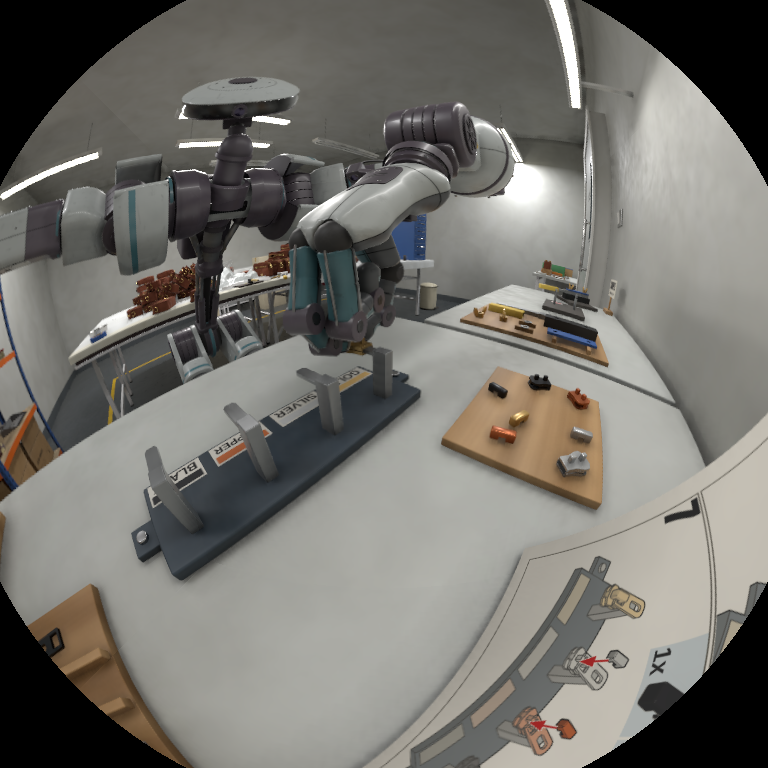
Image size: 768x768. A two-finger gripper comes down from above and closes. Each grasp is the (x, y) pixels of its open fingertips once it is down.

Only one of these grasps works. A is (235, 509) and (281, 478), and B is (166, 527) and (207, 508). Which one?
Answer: B

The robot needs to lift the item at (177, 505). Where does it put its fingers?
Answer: [[163, 524], [206, 497]]

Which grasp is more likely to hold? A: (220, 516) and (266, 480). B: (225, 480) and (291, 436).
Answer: B

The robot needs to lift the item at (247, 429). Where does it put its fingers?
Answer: [[232, 463], [273, 438]]

